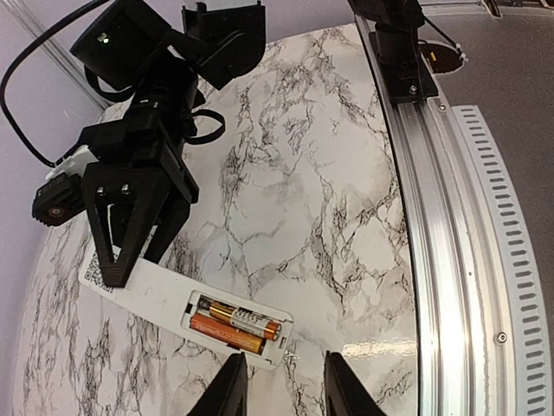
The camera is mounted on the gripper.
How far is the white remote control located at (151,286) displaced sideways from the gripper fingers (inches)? left 3.2
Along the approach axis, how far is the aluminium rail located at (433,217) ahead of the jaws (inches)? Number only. 7.1
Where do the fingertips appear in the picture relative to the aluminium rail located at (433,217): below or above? below
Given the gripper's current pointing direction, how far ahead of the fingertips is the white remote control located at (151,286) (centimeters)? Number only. 6.7
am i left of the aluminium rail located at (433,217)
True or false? true
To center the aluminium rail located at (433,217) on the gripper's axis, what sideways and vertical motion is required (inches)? right 5.9 / down 1.0
